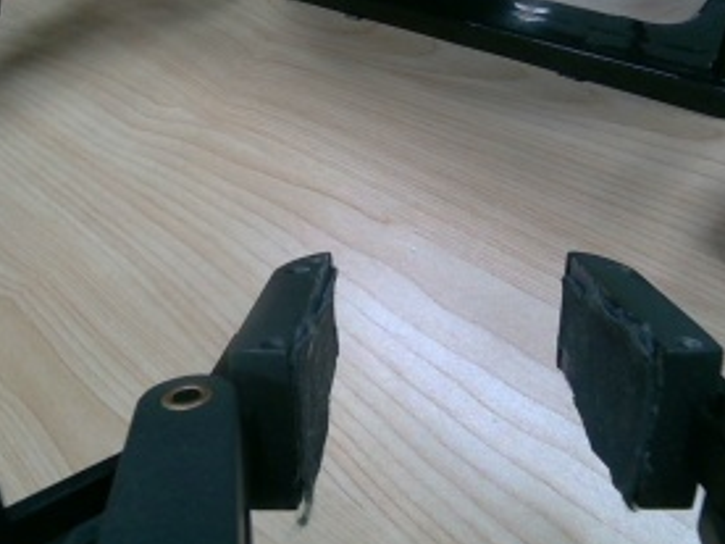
**Report the depth difference of pixel (203, 261) with respect to pixel (492, 511).**
0.084m

**Could you estimate how far pixel (253, 6) is from the camera?**
0.345m

**Say whether pixel (384, 534) is located less than 0.3m from the camera that shot this.**
yes

**Compute the depth of pixel (274, 119) in camera coordinates.**
0.280m

**Quick one: depth of pixel (156, 143)?**
0.296m

**Has pixel (35, 106) got more than 0.2m of space between it and the camera?**
yes

**How far is it from pixel (384, 534) over to pixel (492, 511)?**
0.031m

